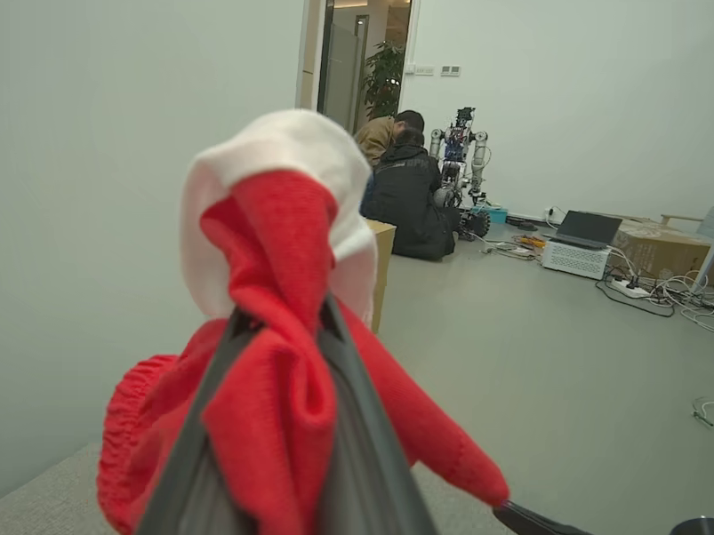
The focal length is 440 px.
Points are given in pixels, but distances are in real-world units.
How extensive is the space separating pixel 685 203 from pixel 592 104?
0.784 meters

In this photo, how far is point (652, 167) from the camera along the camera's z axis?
280.2cm

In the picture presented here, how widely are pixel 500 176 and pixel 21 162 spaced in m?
2.864

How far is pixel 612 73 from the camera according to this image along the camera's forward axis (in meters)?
2.715

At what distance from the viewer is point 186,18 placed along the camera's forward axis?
64.6 centimetres

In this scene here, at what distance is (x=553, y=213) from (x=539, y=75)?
0.871 metres

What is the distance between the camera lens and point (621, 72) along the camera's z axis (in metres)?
2.704

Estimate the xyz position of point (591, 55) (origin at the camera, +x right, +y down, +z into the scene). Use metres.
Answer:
(1.341, -1.228, 2.705)

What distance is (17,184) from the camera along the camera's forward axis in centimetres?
48.9

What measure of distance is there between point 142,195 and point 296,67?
19.15 inches

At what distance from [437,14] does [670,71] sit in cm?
133.0

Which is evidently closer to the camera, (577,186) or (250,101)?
(250,101)

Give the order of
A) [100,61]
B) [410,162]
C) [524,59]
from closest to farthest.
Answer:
[100,61], [410,162], [524,59]

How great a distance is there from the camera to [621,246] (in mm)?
2506

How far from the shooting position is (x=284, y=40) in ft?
2.902

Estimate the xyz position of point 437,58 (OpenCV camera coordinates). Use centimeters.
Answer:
(49.8, -132.6, 282.5)

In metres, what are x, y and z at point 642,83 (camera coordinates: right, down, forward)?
(1.601, -1.050, 2.699)

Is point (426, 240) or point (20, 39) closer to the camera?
point (20, 39)

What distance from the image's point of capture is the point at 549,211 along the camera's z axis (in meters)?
3.046

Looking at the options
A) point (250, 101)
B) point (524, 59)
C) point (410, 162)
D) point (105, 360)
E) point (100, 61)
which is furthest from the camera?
point (524, 59)

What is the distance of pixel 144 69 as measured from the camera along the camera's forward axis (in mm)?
611

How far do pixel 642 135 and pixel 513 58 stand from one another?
86.0 centimetres

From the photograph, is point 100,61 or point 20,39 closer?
point 20,39
